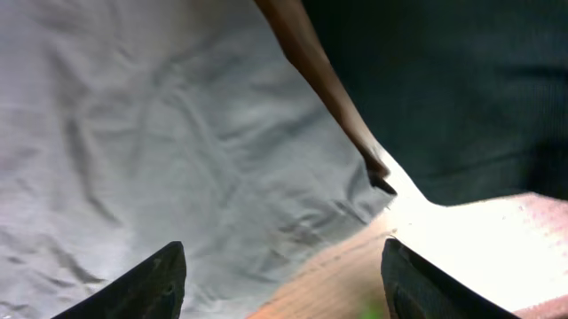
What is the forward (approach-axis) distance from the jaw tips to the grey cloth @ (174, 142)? Around 7.5 cm
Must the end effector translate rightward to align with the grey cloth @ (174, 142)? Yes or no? No
